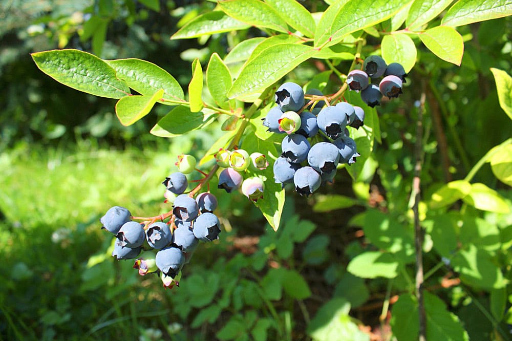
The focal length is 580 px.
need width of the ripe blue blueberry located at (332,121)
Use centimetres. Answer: 1.4 centimetres
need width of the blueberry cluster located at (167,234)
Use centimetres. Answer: 4.2 centimetres
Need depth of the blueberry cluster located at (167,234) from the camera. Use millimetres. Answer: 278 millimetres
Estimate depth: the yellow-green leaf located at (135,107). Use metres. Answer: 0.270 metres
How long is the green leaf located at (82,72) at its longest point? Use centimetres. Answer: 6.0 centimetres
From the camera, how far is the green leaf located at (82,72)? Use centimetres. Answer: 27.7 centimetres
